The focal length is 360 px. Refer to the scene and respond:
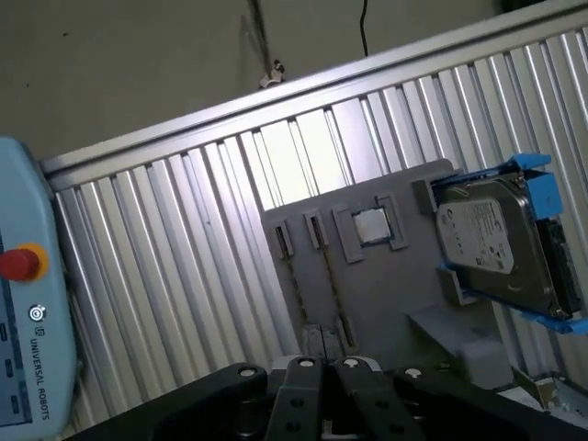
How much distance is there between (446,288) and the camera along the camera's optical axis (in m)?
0.36

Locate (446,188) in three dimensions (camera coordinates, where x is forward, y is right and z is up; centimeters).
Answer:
(32.7, 13.8, 3.2)

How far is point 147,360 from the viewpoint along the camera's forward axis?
38.4cm

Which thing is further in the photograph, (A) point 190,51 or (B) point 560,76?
(A) point 190,51

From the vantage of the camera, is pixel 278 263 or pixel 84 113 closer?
pixel 278 263

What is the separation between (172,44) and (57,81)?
1.312 feet

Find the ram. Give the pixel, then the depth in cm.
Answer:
(336, 297), 37.5 cm

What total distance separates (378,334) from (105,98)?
1.19 metres

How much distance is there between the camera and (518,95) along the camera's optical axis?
38.4 centimetres

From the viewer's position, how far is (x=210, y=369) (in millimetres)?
377

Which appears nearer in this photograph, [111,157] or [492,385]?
[492,385]

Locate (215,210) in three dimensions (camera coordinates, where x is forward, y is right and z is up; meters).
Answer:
(0.384, -0.083, 0.014)

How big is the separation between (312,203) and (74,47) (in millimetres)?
1229

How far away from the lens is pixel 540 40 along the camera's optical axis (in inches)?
14.99

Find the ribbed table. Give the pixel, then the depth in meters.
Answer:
(185,276), 0.385 meters

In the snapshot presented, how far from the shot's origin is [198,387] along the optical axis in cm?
9.4

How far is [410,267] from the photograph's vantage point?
0.38 meters

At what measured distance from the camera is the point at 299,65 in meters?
1.11

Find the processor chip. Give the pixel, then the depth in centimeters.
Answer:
[371,226], 36.8 centimeters

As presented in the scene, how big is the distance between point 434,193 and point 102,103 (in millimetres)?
1180

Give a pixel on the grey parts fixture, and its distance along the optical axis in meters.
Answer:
(386, 294), 0.377 meters
